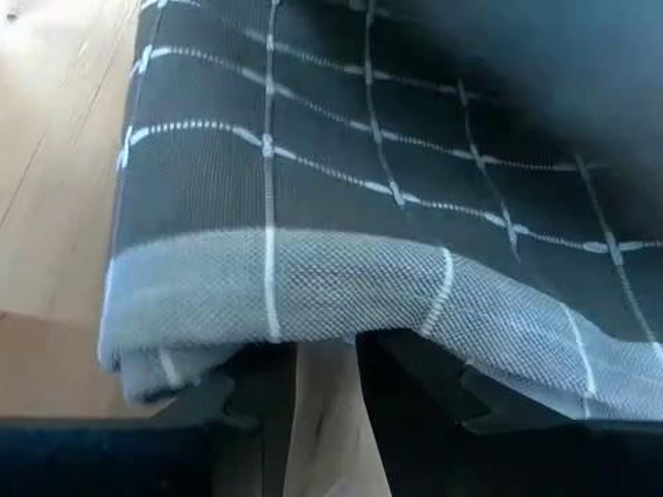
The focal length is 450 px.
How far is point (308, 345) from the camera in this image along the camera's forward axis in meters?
0.116

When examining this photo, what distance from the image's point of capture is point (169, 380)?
3.07 inches

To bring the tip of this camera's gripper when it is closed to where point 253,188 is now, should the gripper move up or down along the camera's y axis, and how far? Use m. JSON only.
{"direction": "up", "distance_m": 0.033}

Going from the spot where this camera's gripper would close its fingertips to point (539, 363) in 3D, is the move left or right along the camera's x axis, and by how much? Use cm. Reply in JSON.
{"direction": "right", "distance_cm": 4.3}

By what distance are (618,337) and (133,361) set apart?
0.115 meters

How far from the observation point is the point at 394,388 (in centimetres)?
8.1

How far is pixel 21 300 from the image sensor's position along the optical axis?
0.329 feet

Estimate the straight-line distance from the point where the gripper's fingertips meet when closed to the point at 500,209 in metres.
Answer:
0.060

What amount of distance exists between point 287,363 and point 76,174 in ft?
0.274

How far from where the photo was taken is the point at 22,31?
5.10 inches

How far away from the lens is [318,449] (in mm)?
106

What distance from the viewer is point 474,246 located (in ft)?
0.380

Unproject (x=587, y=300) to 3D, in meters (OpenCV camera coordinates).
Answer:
(0.066, 0.014, 0.122)

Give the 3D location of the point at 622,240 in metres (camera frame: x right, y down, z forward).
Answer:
(0.082, -0.002, 0.133)

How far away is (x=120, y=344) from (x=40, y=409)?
34 millimetres

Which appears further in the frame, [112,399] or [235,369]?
[112,399]

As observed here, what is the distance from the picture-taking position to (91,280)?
0.350ft

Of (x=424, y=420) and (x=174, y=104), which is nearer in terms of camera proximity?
(x=424, y=420)

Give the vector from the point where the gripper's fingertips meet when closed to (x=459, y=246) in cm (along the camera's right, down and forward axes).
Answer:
(3.1, -2.1, 0.3)

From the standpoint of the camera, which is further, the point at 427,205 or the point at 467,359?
the point at 427,205

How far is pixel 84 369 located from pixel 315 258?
0.202 feet

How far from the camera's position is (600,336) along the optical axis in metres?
0.113

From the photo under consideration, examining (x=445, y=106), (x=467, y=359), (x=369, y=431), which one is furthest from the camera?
(x=445, y=106)

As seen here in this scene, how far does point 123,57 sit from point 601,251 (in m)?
0.154

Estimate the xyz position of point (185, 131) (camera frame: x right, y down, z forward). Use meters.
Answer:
(-0.032, -0.026, 0.097)

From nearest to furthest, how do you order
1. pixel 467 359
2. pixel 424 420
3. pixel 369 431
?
pixel 424 420 → pixel 467 359 → pixel 369 431

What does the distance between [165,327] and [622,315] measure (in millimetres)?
115
